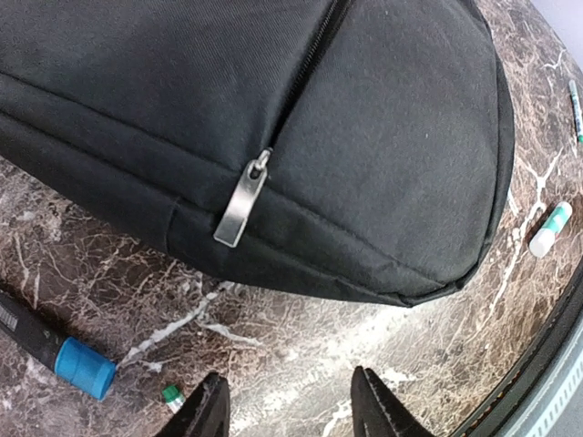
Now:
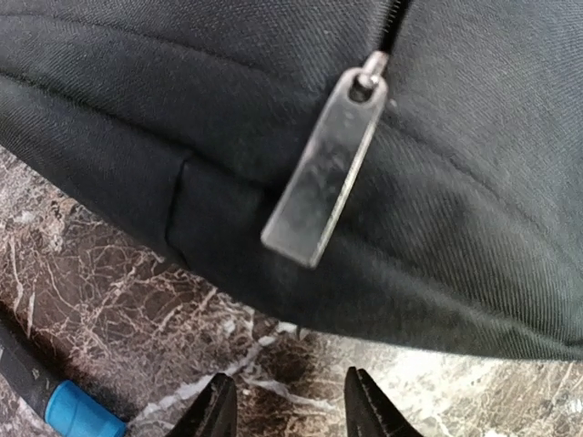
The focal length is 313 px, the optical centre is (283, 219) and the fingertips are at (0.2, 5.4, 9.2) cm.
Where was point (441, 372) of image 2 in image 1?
[340, 320]
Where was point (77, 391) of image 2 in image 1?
[79, 345]
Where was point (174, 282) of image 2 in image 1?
[146, 258]
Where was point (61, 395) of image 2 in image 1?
[67, 348]
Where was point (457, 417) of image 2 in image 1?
[358, 355]
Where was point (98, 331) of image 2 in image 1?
[92, 298]
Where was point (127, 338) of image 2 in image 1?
[114, 300]
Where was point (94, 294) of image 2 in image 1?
[88, 270]
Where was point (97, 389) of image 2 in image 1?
[92, 342]
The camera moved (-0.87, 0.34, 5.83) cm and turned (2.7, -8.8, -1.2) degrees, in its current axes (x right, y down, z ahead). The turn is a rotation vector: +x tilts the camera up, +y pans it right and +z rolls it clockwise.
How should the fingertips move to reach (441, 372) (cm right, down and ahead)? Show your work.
Same point in image 1: (340, 320)
Lens distortion: too large to triangulate
Estimated depth ≈ 11.6 cm
Right of the camera ≈ 7.1 cm
Down from the camera ≈ 6.8 cm
Offset = (right, down, depth) - fingertips = (7.1, 6.8, 11.6) - (0.2, 5.4, 9.2) = (6.9, 1.4, 2.4) cm
Between the fingers? no
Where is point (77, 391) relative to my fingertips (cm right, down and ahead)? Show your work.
Same point in image 1: (79, 345)
Lens distortion: significant, but it mostly cancels in the depth
Corrected for the turn = (79, 345) rotated by (-2.7, 8.8, 1.2) degrees = (136, 348)
Parallax in x = 136 - 77 = 59 px
Pixels from centre = 136 - 283 = -147 px
Depth = (focal length × move right - pixels from centre × move ahead) / parallax = (313 × (-0.87) - (-147) × 5.83) / 59 = (-272.31 - (-857.01)) / 59 = 584.7 / 59 = 9.9 cm
Right of the camera ≈ -8.8 cm
Down from the camera ≈ 7.3 cm
Offset = (right, down, depth) - fingertips = (-8.8, 7.3, 9.9) - (0.2, 5.4, 9.2) = (-9.0, 1.9, 0.7) cm
Between the fingers? no
